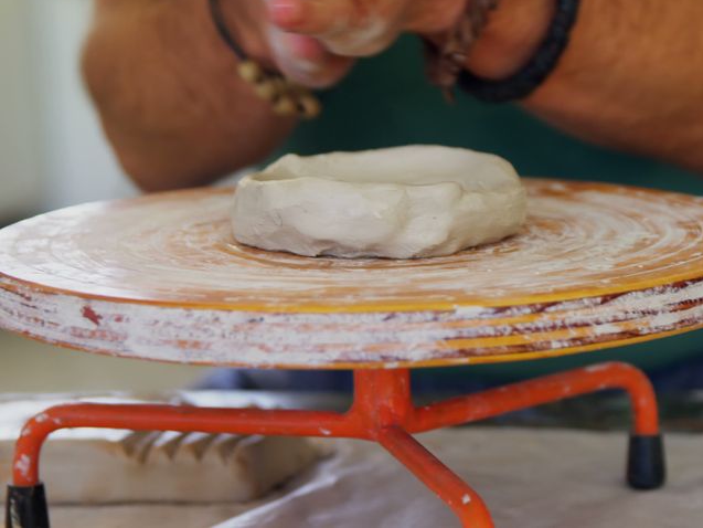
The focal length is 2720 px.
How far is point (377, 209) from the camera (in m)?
1.069
